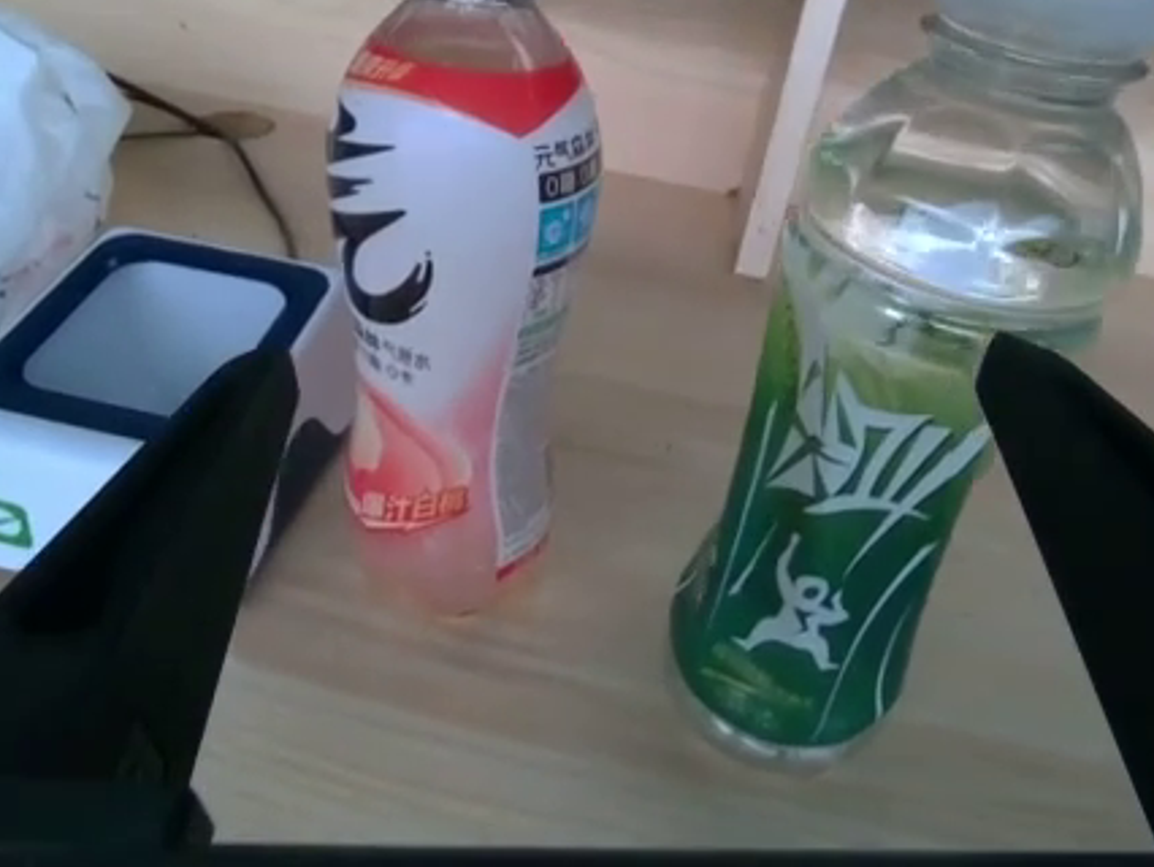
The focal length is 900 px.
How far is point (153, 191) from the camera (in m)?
0.50
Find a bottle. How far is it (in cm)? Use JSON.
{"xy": [464, 136], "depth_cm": 18.9}
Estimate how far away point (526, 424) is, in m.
0.25
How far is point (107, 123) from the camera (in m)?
0.41
